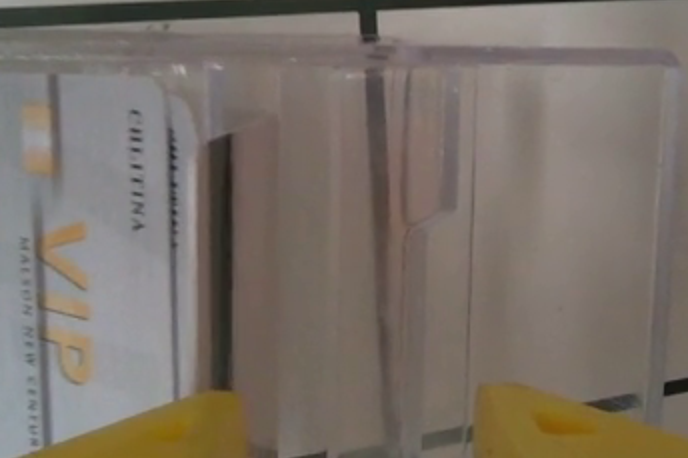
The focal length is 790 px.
### Which side of the gripper, from the camera's view, would an incorrect description put the pale credit card at x=83, y=291 on, right or left?
right

### For the tray at x=543, y=231 to come late in a sideways sweep across the picture, which side should the sweep start on, left or right?
left

